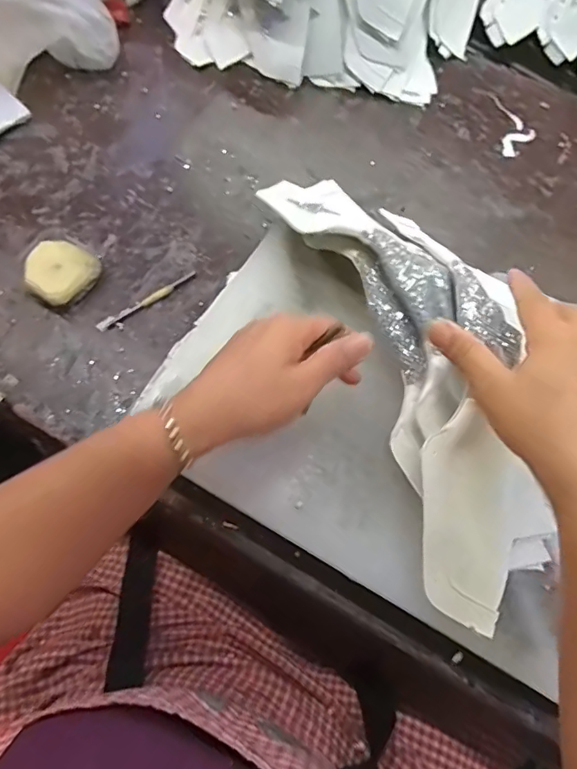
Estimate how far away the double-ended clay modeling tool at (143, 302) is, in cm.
47.9
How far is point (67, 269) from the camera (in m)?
0.46
